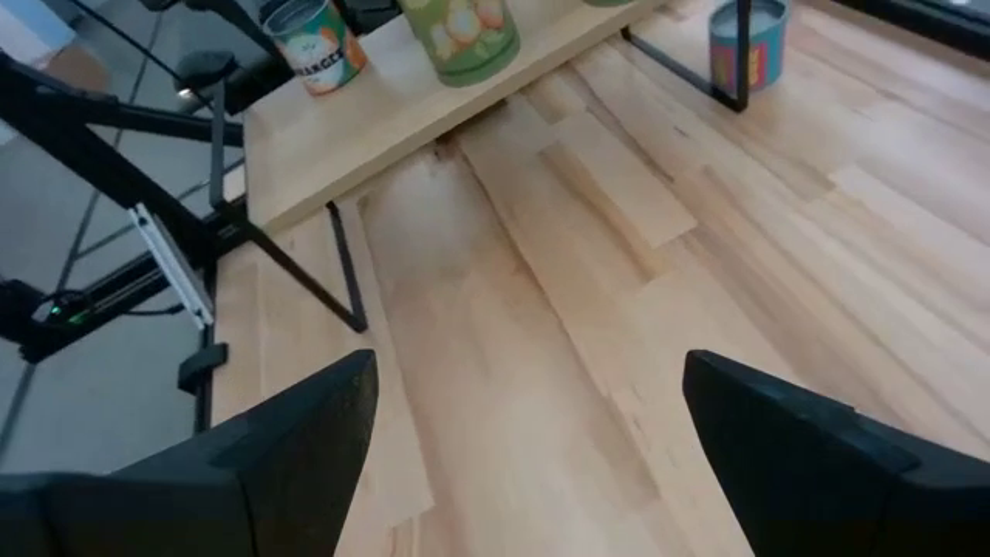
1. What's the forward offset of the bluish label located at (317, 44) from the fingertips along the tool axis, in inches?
Roughly 14.0in
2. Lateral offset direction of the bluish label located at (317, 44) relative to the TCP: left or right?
Left
